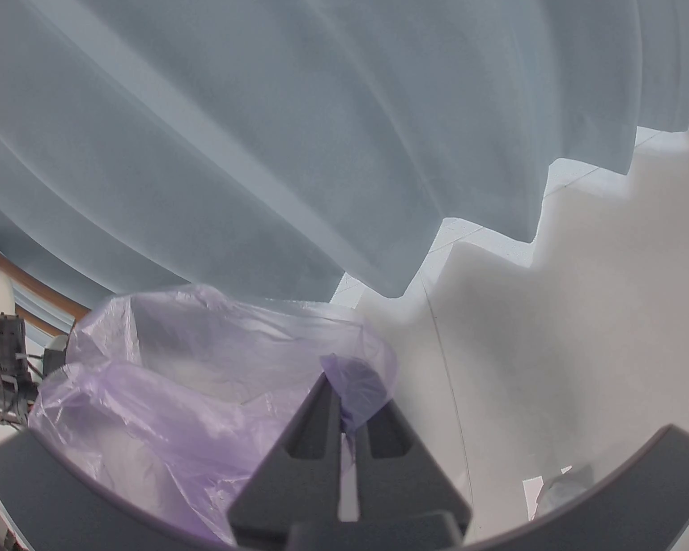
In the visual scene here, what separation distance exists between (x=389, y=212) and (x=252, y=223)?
0.578ft

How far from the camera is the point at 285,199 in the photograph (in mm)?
188

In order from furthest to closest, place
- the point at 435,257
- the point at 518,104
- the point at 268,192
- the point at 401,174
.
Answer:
1. the point at 435,257
2. the point at 401,174
3. the point at 268,192
4. the point at 518,104

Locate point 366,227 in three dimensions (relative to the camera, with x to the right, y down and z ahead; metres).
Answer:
(0.022, -0.049, 0.235)

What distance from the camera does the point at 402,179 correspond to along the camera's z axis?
0.24 meters

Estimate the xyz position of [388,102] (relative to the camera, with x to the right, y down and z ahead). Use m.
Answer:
(0.043, -0.168, 0.186)

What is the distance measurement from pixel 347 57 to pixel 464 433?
0.41m

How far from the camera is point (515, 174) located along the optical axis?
0.560ft

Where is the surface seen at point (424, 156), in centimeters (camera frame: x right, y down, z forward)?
(9.3, -13.5, 23.5)

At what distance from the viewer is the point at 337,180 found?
193mm

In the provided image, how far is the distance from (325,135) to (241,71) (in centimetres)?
8.3

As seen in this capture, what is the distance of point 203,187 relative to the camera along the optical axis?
0.23 m

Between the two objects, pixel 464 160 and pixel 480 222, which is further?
pixel 480 222

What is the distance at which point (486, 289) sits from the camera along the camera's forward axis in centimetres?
28.3

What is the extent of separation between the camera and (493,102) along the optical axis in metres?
0.12

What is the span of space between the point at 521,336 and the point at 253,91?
36.1 cm

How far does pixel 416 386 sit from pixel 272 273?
0.839 feet

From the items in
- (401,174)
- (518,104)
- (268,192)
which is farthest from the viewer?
(401,174)

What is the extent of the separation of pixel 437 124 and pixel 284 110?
141 mm

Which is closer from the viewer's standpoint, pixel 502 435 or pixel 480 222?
pixel 502 435

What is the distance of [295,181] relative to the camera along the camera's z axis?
175 mm

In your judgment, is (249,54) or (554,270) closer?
(249,54)

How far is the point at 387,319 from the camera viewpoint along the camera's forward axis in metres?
0.37
